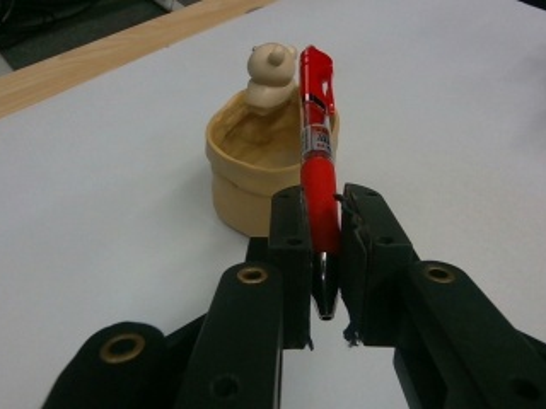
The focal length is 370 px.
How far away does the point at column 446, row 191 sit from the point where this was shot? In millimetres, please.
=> 278 millimetres, roughly.
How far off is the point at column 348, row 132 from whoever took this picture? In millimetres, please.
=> I'd estimate 318 millimetres.
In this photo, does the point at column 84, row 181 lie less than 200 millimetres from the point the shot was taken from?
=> no
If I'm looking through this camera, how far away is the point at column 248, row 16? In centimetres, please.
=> 43.8 centimetres, roughly.
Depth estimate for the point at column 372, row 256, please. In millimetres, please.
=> I'd estimate 76 millimetres.
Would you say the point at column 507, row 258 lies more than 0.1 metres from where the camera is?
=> yes
